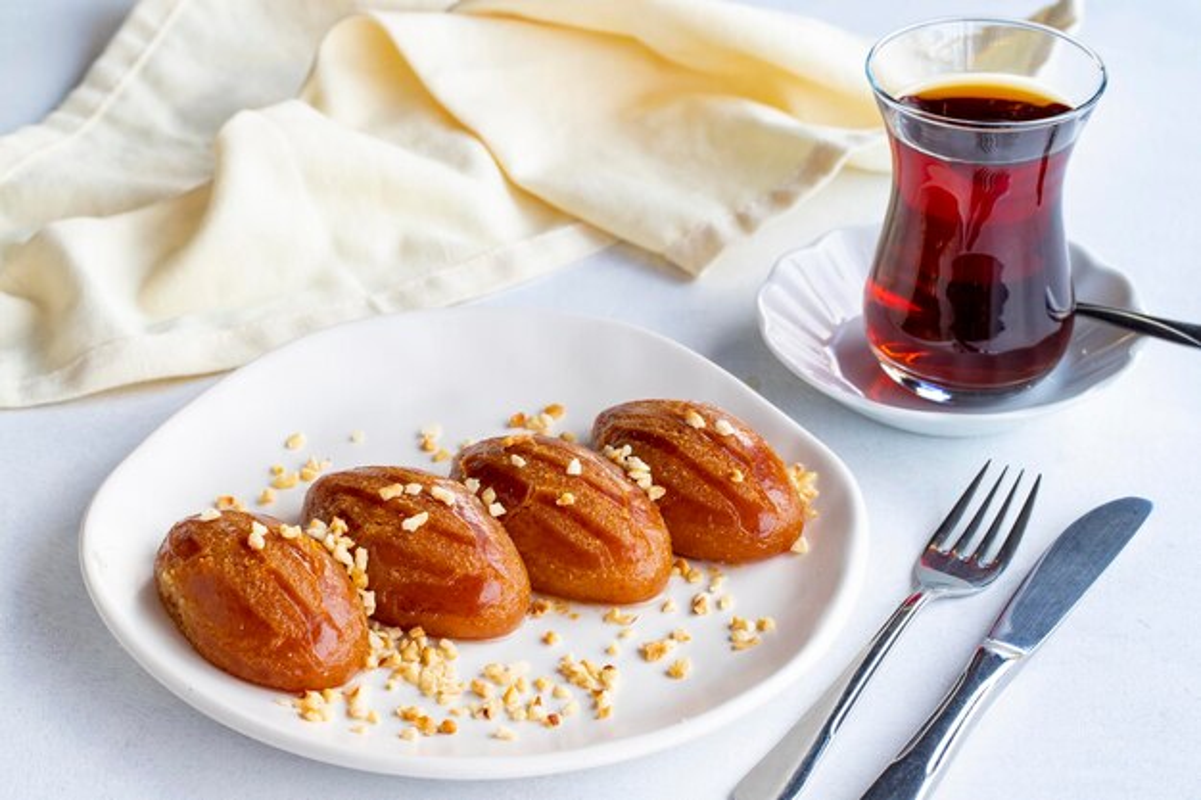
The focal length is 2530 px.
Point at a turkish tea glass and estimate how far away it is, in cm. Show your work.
Pixel: (975, 204)
Edges: (960, 400), (990, 20)
Apparent span = √((990 − 960)² + (400 − 20)²) = 381 px
Real span ≈ 9.7 cm
Distance = focal length × real span ÷ apparent span = 2530 × 9.7 ÷ 381 = 64.4 cm
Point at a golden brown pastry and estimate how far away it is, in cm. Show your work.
Pixel: (572, 518)
Edges: (476, 444), (662, 588)
Apparent span = √((662 − 476)² + (588 − 444)²) = 235 px
Real span ≈ 5.5 cm
Distance = focal length × real span ÷ apparent span = 2530 × 5.5 ÷ 235 = 59.2 cm
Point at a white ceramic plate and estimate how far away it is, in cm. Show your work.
Pixel: (467, 401)
Edges: (110, 482), (858, 580)
Apparent span = √((858 − 110)² + (580 − 482)²) = 754 px
Real span ≈ 18.6 cm
Distance = focal length × real span ÷ apparent span = 2530 × 18.6 ÷ 754 = 62.4 cm
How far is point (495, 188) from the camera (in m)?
0.75
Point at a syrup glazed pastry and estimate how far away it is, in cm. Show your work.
Pixel: (426, 551)
Edges: (329, 474), (518, 622)
Apparent span = √((518 − 329)² + (622 − 474)²) = 240 px
Real span ≈ 5.5 cm
Distance = focal length × real span ÷ apparent span = 2530 × 5.5 ÷ 240 = 58.0 cm
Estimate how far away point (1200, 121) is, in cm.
80.4
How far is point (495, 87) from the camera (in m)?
0.78
